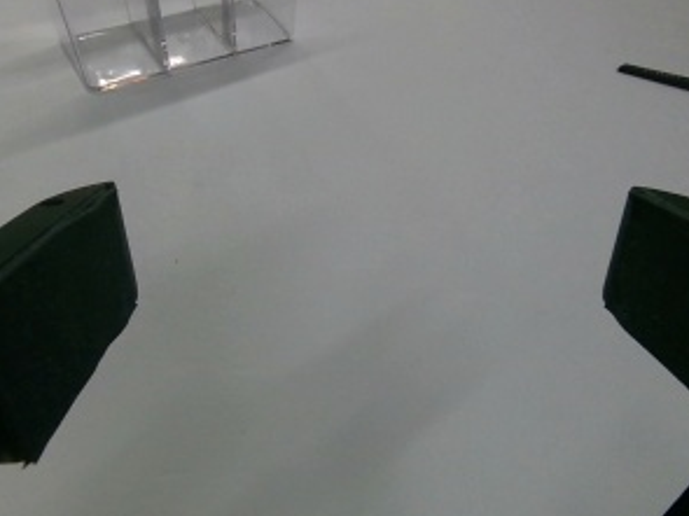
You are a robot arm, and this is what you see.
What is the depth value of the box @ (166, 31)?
The box @ (166, 31) sits about 26.3 centimetres away.
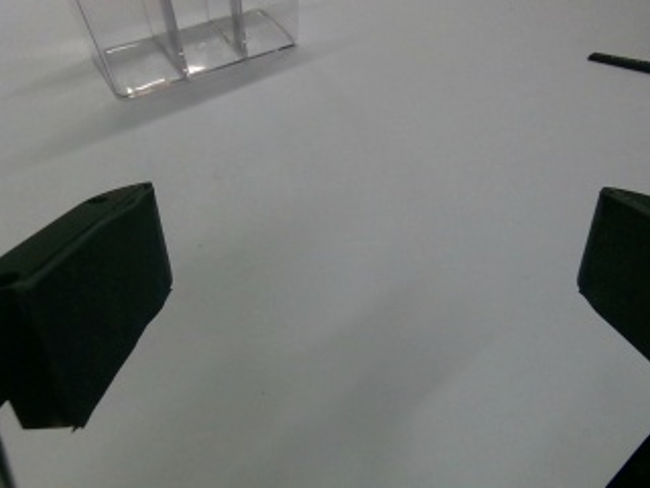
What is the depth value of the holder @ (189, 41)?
The holder @ (189, 41) sits about 26.7 centimetres away.
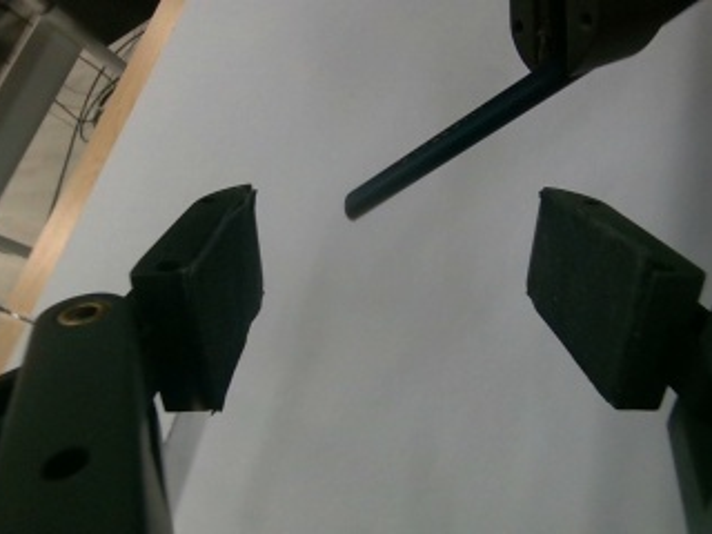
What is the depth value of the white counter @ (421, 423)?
The white counter @ (421, 423) sits about 19.9 centimetres away.
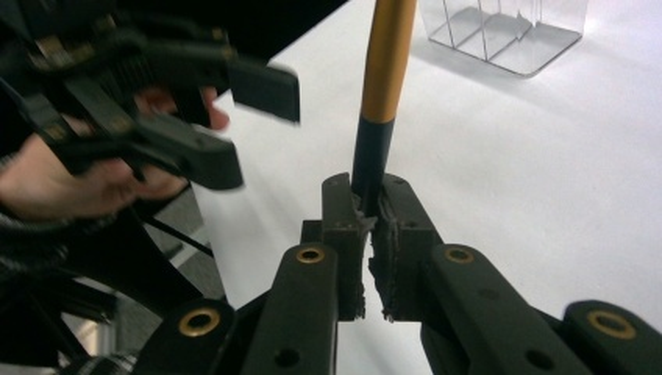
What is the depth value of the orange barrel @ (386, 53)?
The orange barrel @ (386, 53) sits about 7.1 centimetres away.
